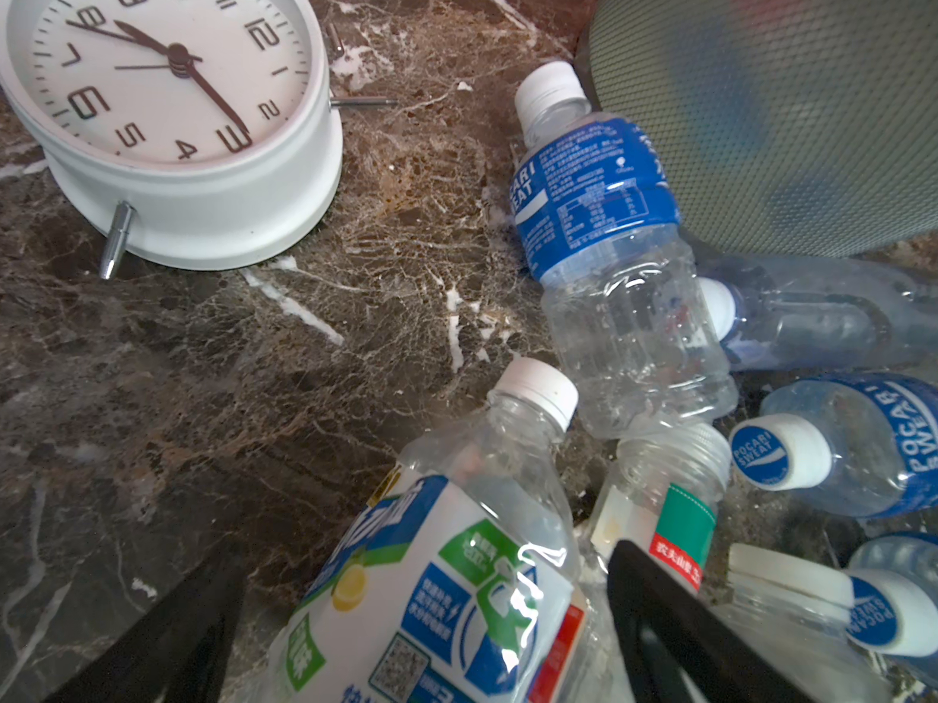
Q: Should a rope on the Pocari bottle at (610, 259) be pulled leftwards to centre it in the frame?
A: Yes.
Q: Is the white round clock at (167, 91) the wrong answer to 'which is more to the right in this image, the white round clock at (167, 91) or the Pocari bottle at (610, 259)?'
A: Yes.
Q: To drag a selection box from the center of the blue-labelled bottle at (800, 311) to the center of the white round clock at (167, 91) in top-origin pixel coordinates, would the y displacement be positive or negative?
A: Negative.
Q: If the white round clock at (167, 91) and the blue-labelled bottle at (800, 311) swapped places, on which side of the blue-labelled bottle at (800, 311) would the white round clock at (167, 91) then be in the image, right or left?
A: Right.
